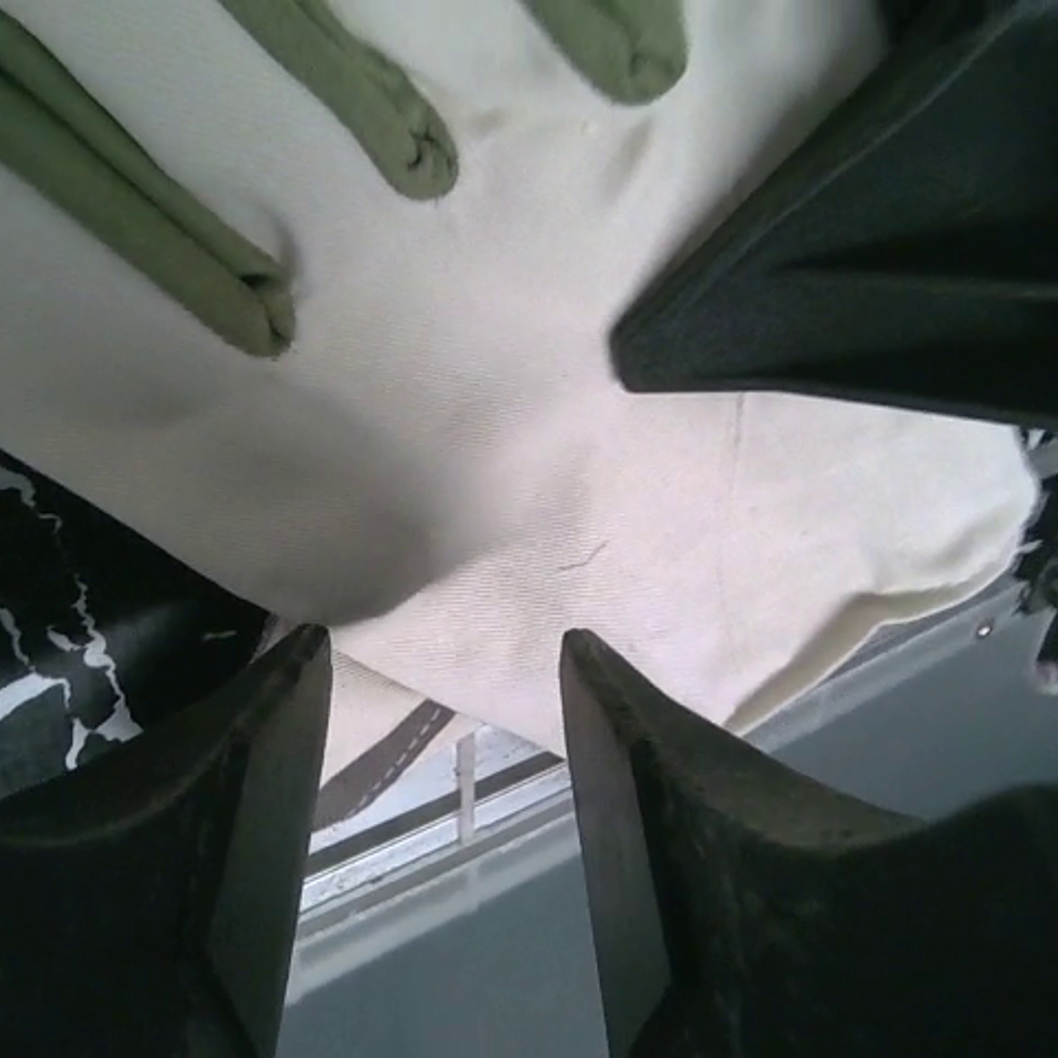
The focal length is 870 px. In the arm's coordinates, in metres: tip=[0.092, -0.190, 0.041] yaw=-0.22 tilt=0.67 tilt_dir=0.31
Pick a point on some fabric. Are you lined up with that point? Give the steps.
Fabric: at (437, 483)
Going straight down, the gripper lands at: (385, 589)
Error right in the picture ≈ 0.012 m
Error up in the picture ≈ 0.018 m
Picture right, in the arm's axes = (cos(yaw), sin(yaw)) = (cos(-0.22), sin(-0.22)) = (0.976, -0.218)
Picture up, in the arm's axes = (-sin(yaw), cos(yaw)) = (0.218, 0.976)
Move = error right × picture right + error up × picture up = 0.012 × (0.976, -0.218) + 0.018 × (0.218, 0.976) = (0.016, 0.015) m
New position = tip + move = (0.092, -0.190) + (0.016, 0.015) = (0.108, -0.175) m
Length of the move = √(0.016² + 0.015²) = 0.022 m
Lined up (within 0.02 m)? 0.022 ≥ 0.02, so no
